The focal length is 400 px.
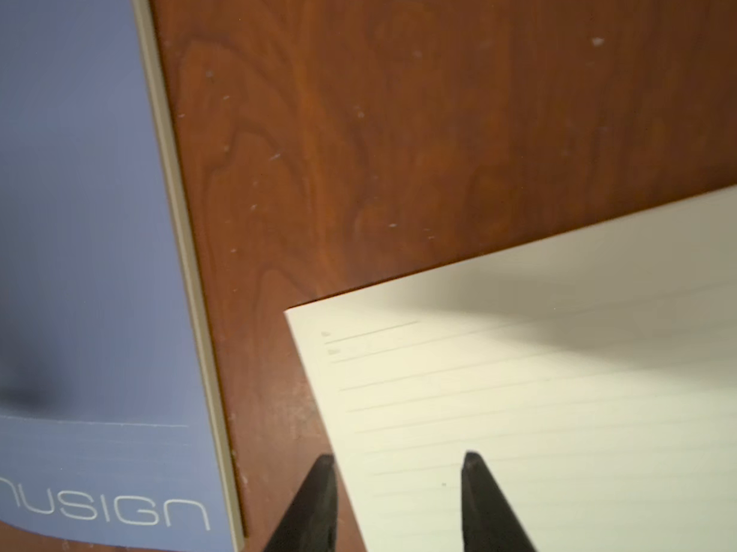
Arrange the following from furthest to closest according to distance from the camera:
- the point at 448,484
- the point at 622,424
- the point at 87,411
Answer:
the point at 87,411 > the point at 448,484 > the point at 622,424

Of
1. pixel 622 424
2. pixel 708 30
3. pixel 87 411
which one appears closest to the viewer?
pixel 708 30

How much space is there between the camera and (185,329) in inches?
6.06

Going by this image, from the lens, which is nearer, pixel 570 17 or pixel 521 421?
pixel 570 17

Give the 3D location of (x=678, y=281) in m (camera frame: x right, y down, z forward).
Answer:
(0.086, 0.001, 0.103)

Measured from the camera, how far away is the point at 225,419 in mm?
166

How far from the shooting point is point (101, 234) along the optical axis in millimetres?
159

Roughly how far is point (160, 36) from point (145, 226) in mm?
60

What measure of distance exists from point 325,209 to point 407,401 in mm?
66

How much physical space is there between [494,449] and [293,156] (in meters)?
0.111

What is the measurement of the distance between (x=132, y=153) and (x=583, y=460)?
176 millimetres

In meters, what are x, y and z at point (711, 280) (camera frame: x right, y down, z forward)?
(0.093, 0.001, 0.101)

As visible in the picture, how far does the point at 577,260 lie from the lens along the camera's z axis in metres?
0.110

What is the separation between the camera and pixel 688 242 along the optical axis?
0.100 meters

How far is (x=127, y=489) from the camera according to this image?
18.9cm

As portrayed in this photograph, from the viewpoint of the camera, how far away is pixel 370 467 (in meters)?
0.149

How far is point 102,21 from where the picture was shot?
13.6cm

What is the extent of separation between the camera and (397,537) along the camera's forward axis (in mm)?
152

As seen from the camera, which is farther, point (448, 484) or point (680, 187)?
point (448, 484)

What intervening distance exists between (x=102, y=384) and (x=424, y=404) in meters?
0.132

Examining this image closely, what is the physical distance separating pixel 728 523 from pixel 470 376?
86 mm

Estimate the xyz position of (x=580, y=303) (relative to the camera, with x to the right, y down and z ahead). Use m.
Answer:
(0.062, 0.007, 0.113)
